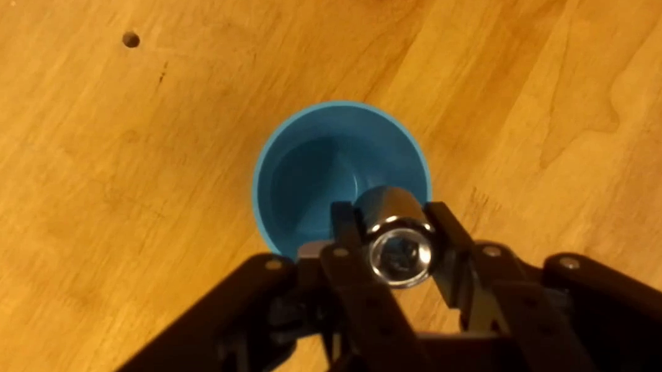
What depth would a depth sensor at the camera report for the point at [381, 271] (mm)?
152mm from the camera.

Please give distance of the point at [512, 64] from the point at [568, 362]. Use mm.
About 242mm, straight-line.

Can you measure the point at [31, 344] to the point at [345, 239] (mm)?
roughly 210mm

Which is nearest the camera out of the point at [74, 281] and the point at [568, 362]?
The point at [568, 362] sits closer.

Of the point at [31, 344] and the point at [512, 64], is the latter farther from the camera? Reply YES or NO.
YES

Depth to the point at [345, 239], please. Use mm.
Its depth is about 138mm.

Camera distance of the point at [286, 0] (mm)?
About 265mm from the camera.

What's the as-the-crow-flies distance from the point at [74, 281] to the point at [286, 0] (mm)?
About 200mm, straight-line.

